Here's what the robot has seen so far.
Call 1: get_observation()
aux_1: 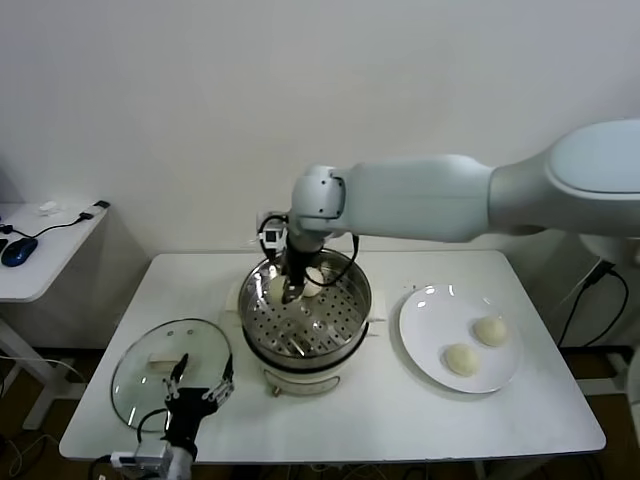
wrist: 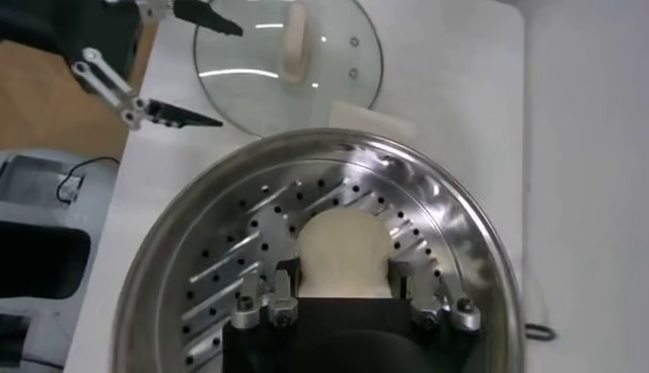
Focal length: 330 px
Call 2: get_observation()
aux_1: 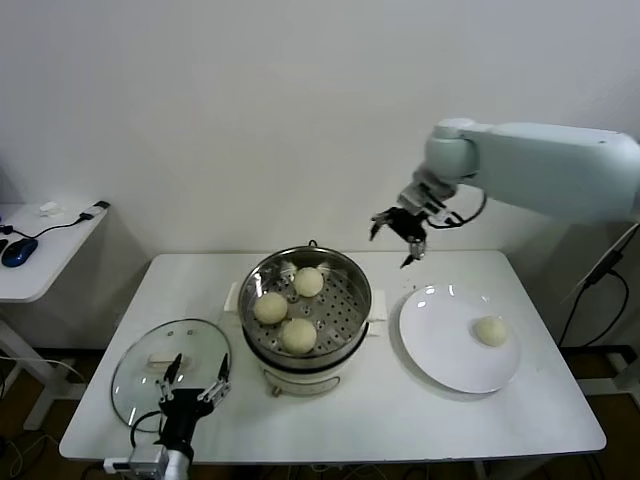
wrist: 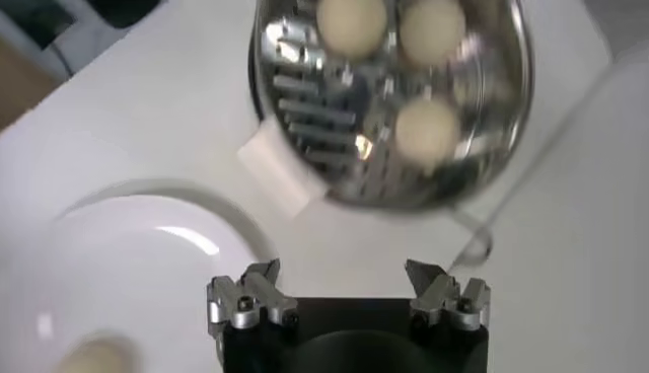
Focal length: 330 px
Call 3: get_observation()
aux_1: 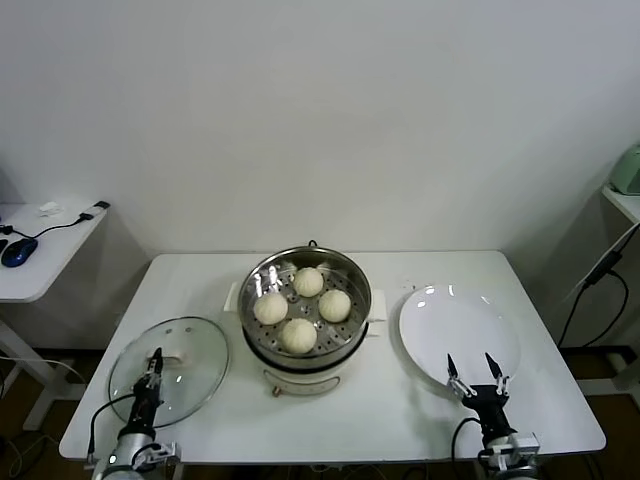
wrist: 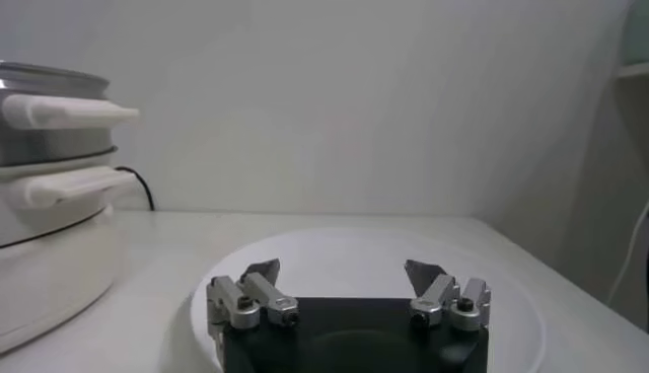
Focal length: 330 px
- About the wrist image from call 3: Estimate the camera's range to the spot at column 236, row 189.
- 64.6cm.
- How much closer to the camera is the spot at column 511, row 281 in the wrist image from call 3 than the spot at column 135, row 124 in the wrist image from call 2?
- 9.9cm.
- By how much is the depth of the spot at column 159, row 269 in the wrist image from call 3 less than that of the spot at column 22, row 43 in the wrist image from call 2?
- 40.3cm.
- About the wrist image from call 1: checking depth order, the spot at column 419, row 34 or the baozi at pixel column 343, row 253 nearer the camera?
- The baozi at pixel column 343, row 253.
